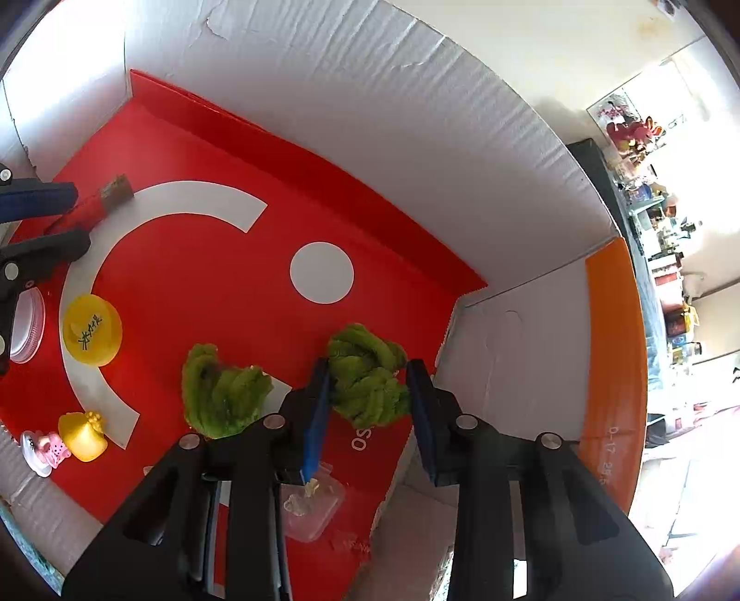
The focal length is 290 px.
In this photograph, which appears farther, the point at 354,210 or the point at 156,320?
the point at 354,210

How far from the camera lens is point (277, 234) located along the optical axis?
12.9cm

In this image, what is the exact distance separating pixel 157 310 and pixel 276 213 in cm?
7.2

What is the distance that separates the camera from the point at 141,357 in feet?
0.29

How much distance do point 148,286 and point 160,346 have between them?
1.06 inches

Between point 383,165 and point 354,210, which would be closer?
point 383,165

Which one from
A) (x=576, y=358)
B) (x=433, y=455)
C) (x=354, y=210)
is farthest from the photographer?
(x=354, y=210)

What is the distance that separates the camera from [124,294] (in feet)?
0.30

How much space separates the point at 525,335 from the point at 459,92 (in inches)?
4.25

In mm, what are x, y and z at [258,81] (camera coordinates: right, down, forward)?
(-44, -85, 84)

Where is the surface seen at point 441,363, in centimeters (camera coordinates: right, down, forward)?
(4.1, 3.8, 15.2)

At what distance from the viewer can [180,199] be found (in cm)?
11.1

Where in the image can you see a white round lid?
(28, 321)

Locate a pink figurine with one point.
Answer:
(44, 446)

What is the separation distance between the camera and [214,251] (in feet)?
0.38

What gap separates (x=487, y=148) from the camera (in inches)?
3.20

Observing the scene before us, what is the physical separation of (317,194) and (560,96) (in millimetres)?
1057

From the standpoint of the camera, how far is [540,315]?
0.12 metres

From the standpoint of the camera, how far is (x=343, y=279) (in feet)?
0.45
